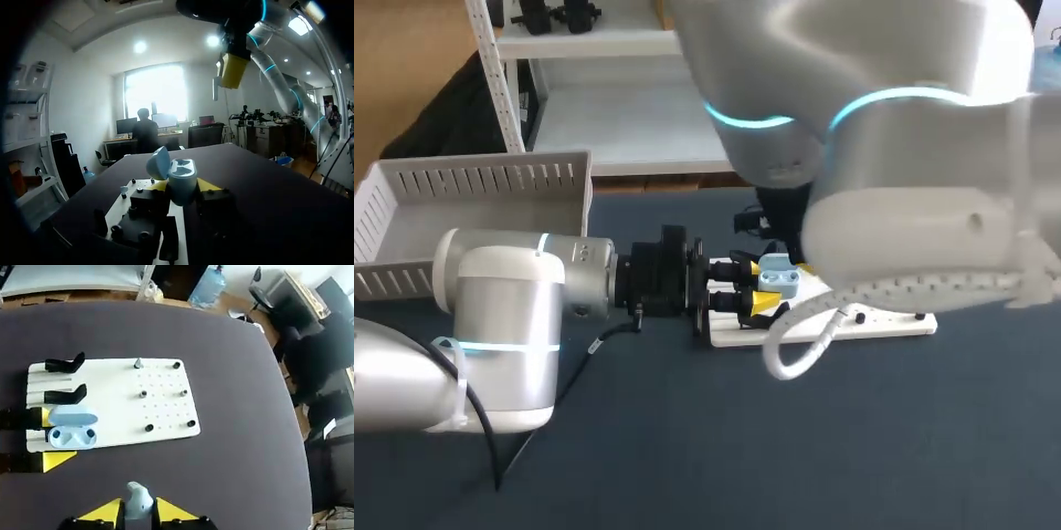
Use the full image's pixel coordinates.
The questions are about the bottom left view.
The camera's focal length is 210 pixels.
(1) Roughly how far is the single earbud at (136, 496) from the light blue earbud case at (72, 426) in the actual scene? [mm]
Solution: 113 mm
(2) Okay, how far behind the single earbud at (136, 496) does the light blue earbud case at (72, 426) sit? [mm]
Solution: 79 mm
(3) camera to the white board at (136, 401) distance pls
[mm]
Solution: 343 mm
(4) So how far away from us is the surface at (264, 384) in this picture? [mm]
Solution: 528 mm
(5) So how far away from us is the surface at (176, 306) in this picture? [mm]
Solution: 511 mm
